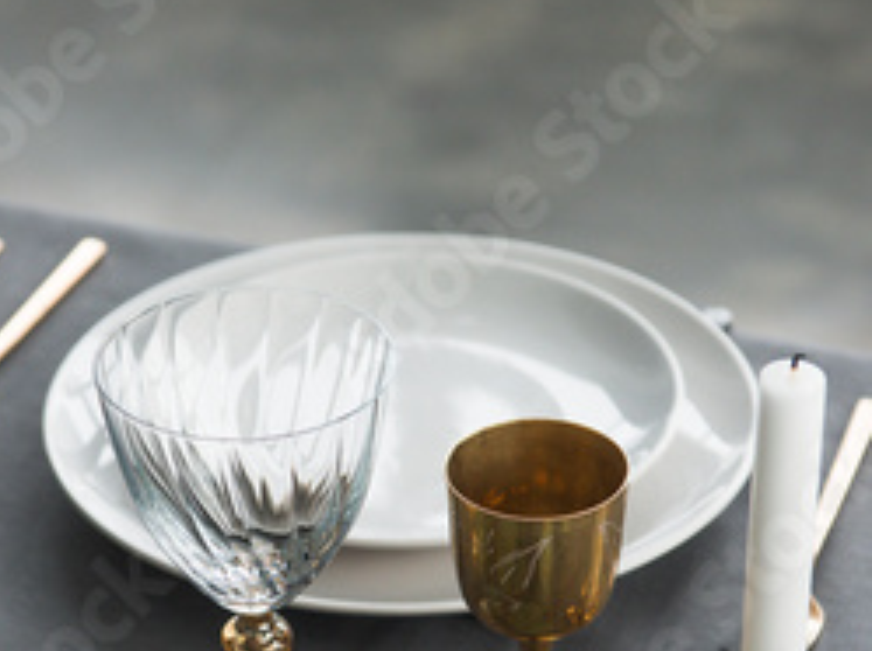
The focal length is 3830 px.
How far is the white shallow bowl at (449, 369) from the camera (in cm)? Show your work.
Edge pixels: (40, 423), (755, 423)
Real size ~ 26.2 cm
Size in pixels = 755 - 40 = 715 px
Depth = focal length * real size / size in pixels = 3830 * 26.2 / 715 = 140.3 cm
